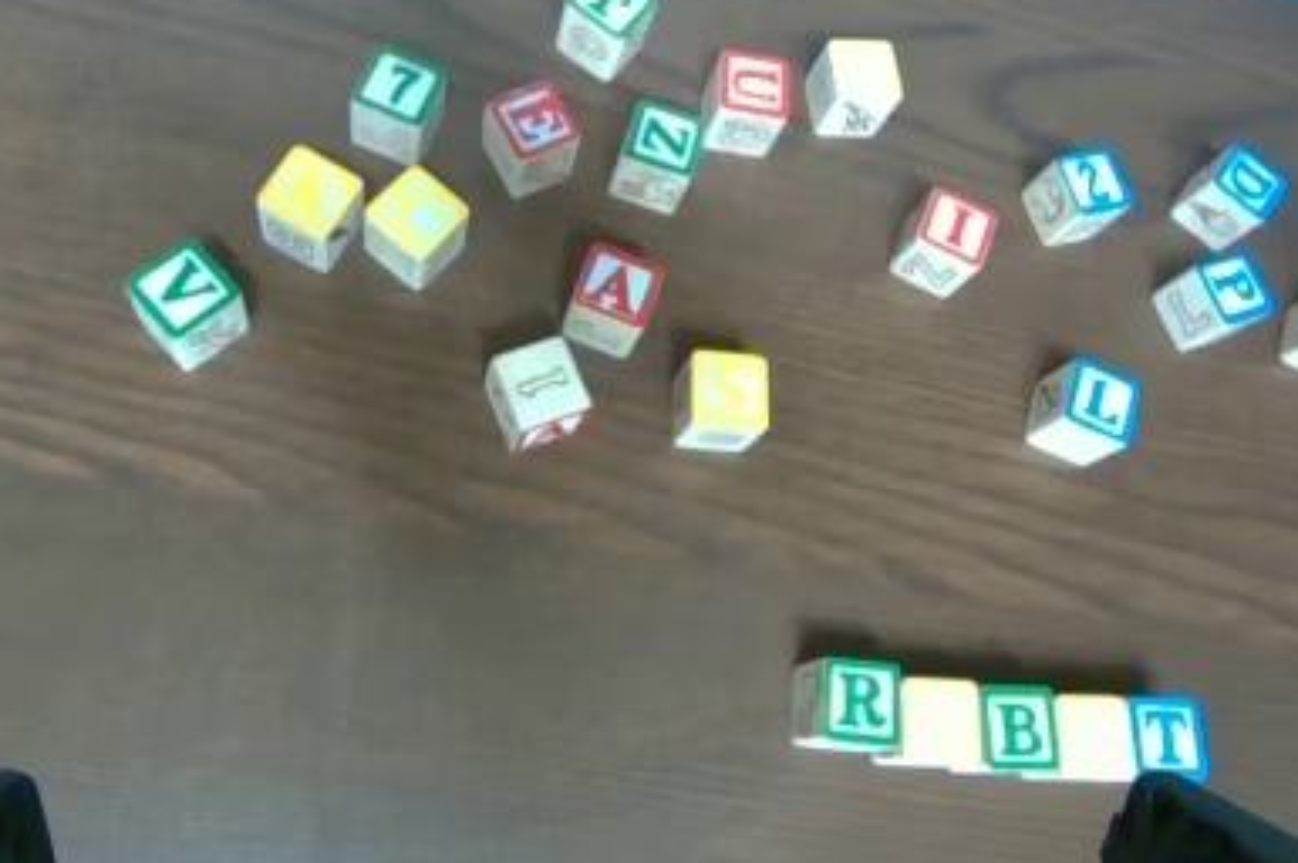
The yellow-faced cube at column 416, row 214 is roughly 38 mm across.
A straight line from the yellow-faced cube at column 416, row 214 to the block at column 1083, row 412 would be 277 mm long.
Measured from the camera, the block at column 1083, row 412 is 440 mm away.
